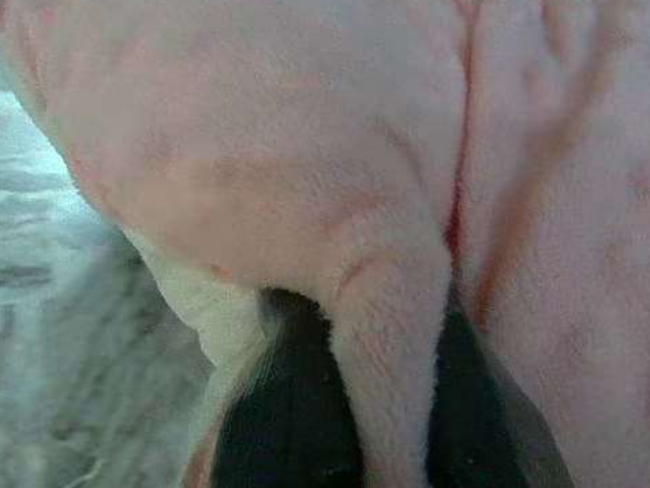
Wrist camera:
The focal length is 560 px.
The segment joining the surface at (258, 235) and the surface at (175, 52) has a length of 4.2 cm.
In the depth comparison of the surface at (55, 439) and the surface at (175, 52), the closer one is the surface at (175, 52).
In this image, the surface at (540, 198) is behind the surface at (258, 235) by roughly 2.7 cm.
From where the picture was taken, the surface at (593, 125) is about 11.8 cm away.
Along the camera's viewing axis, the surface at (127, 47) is 10.4 cm out.
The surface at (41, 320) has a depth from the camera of 103.4 cm.
